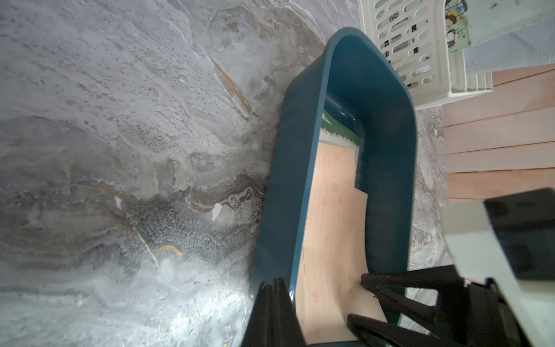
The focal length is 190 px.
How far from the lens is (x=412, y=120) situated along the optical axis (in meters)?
0.23

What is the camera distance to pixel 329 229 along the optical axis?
8.30 inches

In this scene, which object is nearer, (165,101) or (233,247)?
(165,101)

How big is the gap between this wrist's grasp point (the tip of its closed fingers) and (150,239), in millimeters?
86

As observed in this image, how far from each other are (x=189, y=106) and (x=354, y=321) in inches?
9.03

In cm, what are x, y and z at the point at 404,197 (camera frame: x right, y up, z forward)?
(15.1, -2.1, 22.1)

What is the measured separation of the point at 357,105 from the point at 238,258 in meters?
0.21

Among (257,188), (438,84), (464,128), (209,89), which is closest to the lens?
(209,89)

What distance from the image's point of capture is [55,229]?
0.334ft

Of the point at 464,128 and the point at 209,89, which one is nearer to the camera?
the point at 209,89

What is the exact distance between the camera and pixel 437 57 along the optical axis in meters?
0.22

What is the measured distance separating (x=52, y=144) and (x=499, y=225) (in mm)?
233

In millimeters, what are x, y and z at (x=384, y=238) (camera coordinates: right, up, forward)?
(132, -67, 228)

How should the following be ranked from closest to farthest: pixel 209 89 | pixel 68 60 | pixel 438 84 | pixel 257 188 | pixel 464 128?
pixel 68 60
pixel 209 89
pixel 257 188
pixel 438 84
pixel 464 128

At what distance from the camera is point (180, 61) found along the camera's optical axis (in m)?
0.14

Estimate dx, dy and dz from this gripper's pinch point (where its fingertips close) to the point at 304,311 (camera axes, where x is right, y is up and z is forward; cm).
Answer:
(3.0, -6.8, 8.8)

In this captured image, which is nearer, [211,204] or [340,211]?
[211,204]

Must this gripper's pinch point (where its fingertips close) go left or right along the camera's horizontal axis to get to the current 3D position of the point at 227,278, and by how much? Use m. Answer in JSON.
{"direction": "left", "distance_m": 0.036}

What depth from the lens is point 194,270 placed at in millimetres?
141

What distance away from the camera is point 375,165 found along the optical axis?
0.25m

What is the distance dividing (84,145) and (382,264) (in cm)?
28.3

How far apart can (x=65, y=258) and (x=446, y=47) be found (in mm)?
365

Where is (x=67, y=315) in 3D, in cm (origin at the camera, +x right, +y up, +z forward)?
(-11.0, -6.9, 10.3)

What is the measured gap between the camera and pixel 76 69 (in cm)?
10.9

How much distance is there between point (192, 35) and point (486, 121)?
633mm

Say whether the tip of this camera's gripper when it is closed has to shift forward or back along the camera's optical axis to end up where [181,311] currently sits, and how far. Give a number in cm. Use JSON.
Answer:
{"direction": "forward", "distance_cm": 4.0}

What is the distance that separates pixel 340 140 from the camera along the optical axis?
23.6cm
